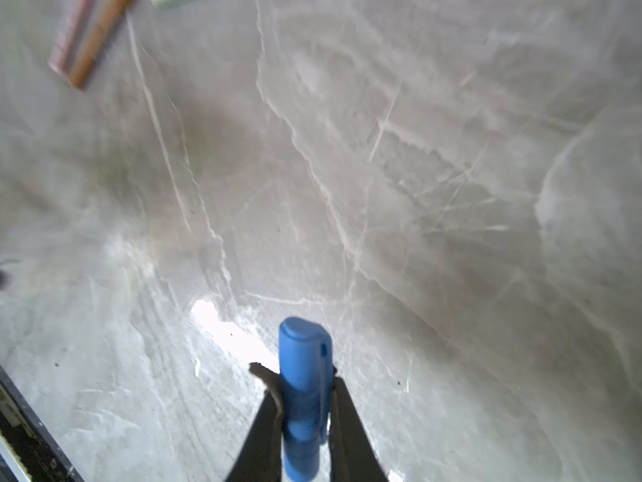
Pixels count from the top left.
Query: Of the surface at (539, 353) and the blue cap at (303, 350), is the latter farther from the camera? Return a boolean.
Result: False
